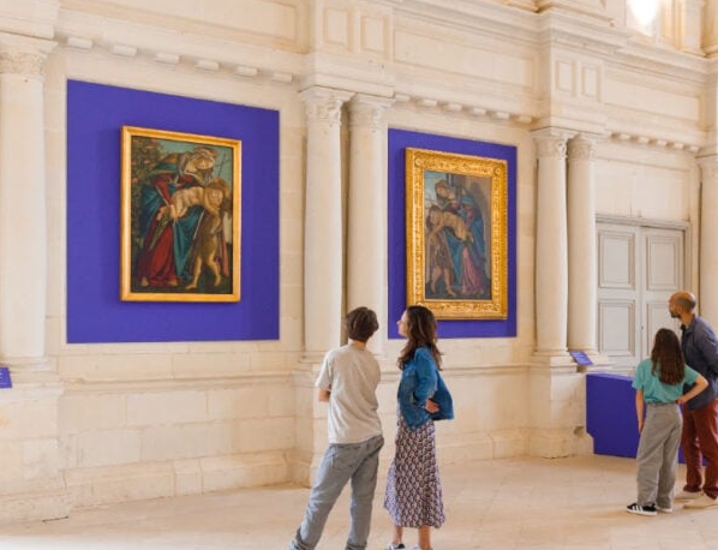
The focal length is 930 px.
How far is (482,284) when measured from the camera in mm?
10554

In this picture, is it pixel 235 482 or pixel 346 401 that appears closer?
pixel 346 401

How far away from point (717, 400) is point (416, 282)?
133 inches

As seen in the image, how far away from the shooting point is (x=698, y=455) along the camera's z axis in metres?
8.11

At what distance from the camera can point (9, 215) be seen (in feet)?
24.5

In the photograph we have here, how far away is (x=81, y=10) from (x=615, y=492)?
6.37 metres

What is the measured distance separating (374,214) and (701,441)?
12.5ft

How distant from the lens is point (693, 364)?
7.89 meters

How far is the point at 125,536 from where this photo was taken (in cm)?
684

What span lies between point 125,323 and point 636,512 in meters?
4.65

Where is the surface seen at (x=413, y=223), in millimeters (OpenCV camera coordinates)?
(591, -551, 10014)

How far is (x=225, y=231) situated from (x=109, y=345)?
1.49 meters

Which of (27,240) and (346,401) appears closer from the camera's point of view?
(346,401)

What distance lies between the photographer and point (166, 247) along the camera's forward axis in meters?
8.45

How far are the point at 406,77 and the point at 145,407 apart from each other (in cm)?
432

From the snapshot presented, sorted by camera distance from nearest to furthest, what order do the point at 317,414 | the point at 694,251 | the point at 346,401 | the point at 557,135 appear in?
the point at 346,401
the point at 317,414
the point at 557,135
the point at 694,251

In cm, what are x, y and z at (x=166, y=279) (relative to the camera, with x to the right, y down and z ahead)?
(-174, 4, 846)

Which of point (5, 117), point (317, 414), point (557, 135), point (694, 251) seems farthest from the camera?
point (694, 251)

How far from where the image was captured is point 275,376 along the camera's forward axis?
909cm

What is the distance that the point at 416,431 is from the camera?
5.97 metres

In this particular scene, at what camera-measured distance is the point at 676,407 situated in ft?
24.0

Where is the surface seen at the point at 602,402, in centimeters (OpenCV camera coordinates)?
(284, 149, 1075)
